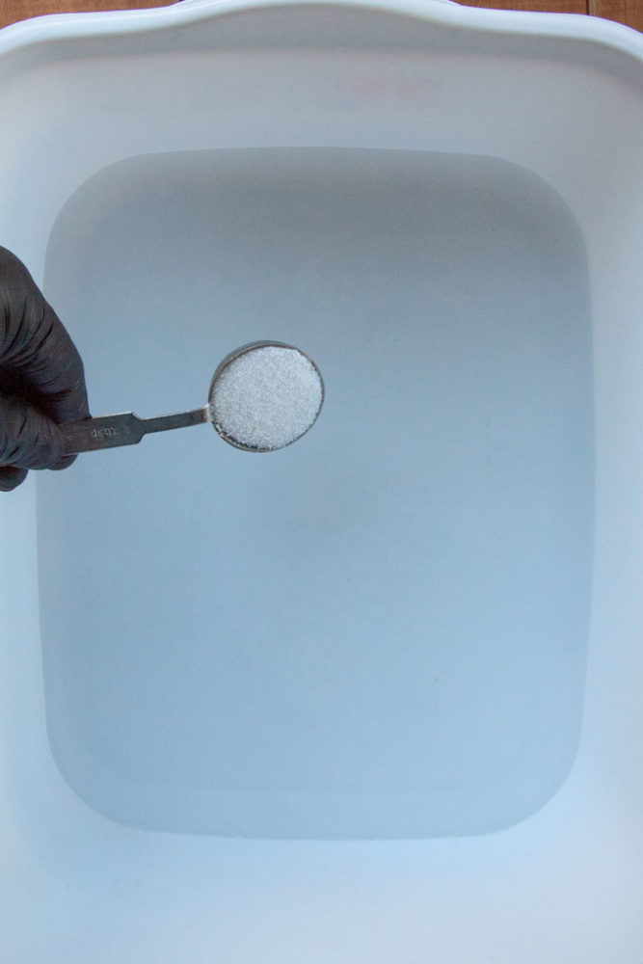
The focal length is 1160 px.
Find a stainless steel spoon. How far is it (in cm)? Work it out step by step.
Pixel: (144, 426)
Edge pixels: (65, 443), (321, 378)
Apparent size = √((321 − 65)² + (443 − 378)²) = 264 px
Real size ≈ 10.0 cm
Distance from the camera = focal length × real size ÷ apparent size = 1160 × 10.0 ÷ 264 = 43.9 cm
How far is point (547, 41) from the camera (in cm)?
44.5
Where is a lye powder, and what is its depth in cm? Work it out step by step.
Pixel: (266, 397)
Edge pixels: (214, 426), (316, 369)
Apparent size = √((316 − 214)² + (426 − 369)²) = 117 px
Real size ≈ 4.6 cm
Distance from the camera = focal length × real size ÷ apparent size = 1160 × 4.6 ÷ 117 = 45.6 cm
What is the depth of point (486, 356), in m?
0.53
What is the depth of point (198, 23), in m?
0.43
